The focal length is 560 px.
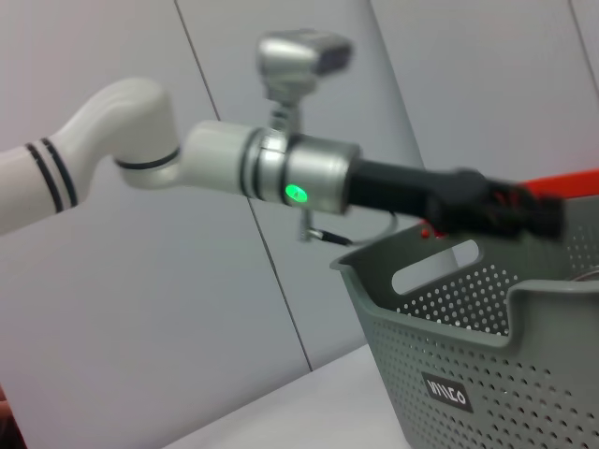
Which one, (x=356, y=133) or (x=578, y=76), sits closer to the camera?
(x=578, y=76)

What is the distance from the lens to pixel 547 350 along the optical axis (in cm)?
29.6

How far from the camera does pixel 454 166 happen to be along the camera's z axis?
0.842m

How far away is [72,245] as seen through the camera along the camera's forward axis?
0.772 m

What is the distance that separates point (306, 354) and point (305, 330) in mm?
38

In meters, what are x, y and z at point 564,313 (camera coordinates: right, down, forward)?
(0.124, 0.042, 0.274)

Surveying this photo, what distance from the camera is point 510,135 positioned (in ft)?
2.358

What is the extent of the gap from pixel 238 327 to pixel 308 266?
142mm

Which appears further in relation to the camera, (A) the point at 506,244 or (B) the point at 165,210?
(B) the point at 165,210

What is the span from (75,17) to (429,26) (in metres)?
0.479

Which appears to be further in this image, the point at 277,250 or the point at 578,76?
the point at 277,250

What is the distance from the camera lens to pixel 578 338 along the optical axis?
0.275 meters

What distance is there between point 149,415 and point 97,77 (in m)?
0.474

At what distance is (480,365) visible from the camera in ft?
1.158

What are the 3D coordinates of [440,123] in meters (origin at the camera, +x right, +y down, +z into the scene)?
(0.199, -0.153, 0.837)

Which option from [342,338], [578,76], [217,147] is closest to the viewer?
[217,147]

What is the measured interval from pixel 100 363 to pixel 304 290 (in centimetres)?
30.7

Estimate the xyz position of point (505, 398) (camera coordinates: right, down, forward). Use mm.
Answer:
(121, 104, 345)

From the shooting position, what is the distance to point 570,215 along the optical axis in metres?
0.579

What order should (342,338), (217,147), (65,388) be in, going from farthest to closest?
(342,338)
(65,388)
(217,147)

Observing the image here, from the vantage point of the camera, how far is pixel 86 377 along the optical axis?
2.552 ft

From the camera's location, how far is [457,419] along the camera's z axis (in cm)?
41.1

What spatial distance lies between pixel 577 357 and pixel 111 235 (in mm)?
647
